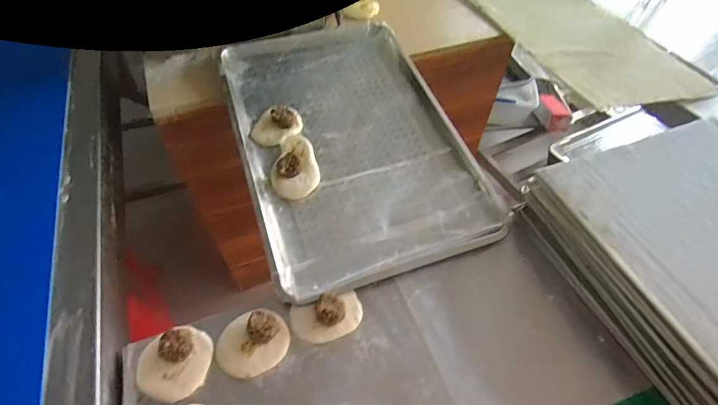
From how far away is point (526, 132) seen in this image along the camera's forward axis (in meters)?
1.673

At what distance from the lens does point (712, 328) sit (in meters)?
0.471

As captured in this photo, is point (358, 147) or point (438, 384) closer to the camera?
point (438, 384)

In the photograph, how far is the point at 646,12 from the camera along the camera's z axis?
1.243 m

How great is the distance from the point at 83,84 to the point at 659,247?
1.072 metres

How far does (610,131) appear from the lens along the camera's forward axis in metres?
1.610

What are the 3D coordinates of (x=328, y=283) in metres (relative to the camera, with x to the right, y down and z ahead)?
(-0.045, 0.118, 0.565)

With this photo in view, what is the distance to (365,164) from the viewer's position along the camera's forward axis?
2.349ft

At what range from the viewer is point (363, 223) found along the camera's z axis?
64.8 centimetres

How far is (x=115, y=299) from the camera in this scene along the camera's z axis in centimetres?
57.1

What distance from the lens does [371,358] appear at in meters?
0.519

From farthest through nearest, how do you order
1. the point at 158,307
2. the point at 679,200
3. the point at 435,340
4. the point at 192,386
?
the point at 158,307, the point at 679,200, the point at 435,340, the point at 192,386

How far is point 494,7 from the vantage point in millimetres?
1119

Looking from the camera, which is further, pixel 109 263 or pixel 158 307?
pixel 158 307

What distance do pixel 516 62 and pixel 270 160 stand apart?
1.369 meters

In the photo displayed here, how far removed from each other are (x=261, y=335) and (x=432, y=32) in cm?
90.6

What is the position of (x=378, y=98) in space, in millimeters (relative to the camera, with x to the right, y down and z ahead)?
(40, -217, 810)

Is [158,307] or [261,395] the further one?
[158,307]

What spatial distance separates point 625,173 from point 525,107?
1.109m

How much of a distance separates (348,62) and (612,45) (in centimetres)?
65.8

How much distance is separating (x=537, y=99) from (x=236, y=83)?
1.346 m

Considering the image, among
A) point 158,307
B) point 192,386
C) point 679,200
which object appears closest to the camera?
point 192,386

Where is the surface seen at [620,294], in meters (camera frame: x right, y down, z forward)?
(0.348, 0.122, 0.515)
